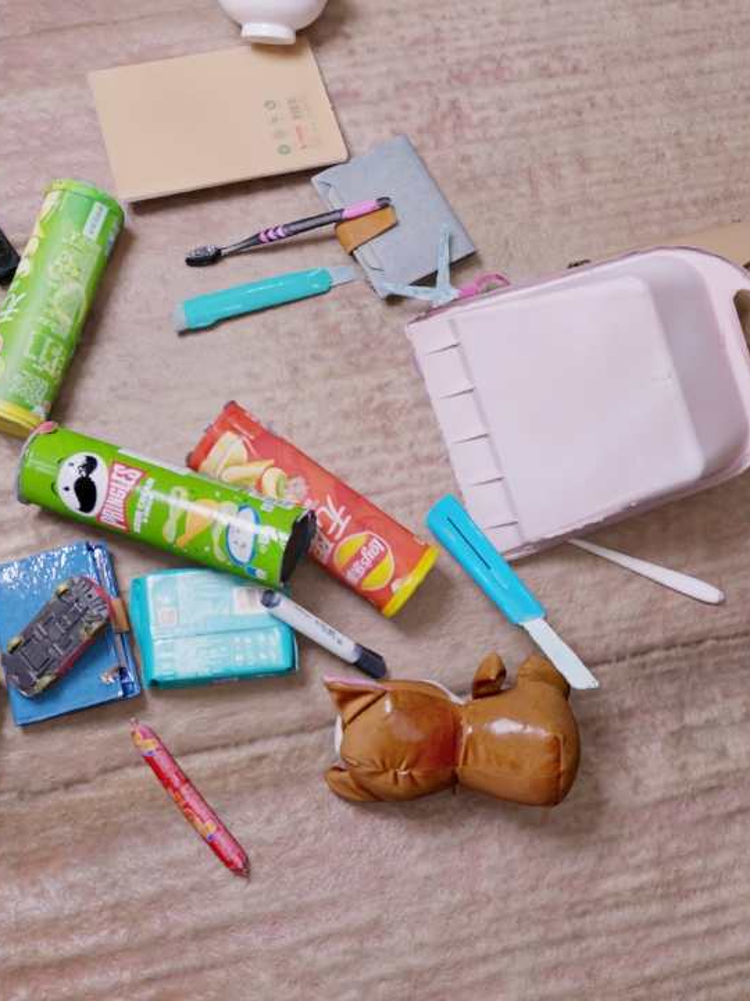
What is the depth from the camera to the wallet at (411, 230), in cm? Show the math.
Edges: (353, 157), (427, 284)
Real span across the view ≈ 13.1 cm
Span in the image = √((427 - 353)² + (284 - 157)²) = 147 px
Focal length ≈ 1270 px
Distance from the camera = focal length × real span / span in the image = 1270 × 13.1 / 147 = 113.2 cm
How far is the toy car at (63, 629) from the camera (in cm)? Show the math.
Edges: (101, 587), (7, 686)
Real span across the view ≈ 10.6 cm
Span in the image = √((101 - 7)² + (686 - 587)²) = 137 px
Distance from the camera = focal length × real span / span in the image = 1270 × 10.6 / 137 = 98.3 cm
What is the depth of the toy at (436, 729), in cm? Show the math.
Edges: (335, 732), (580, 734)
Real span across the view ≈ 19.2 cm
Span in the image = √((580 - 335)² + (734 - 732)²) = 245 px
Distance from the camera = focal length × real span / span in the image = 1270 × 19.2 / 245 = 99.5 cm
